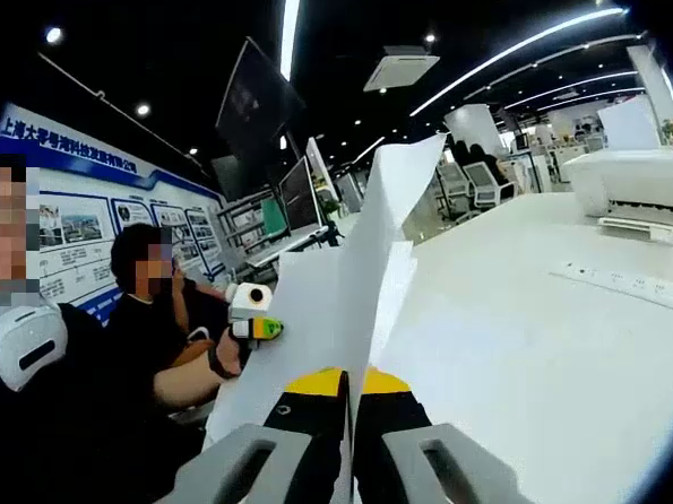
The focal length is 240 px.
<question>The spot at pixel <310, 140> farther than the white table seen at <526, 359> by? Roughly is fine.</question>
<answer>About 330 cm</answer>
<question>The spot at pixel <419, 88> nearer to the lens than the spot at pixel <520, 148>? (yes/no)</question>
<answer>No</answer>
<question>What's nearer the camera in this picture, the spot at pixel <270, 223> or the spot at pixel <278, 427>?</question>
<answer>The spot at pixel <278, 427></answer>
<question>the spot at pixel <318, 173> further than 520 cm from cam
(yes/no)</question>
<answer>No</answer>
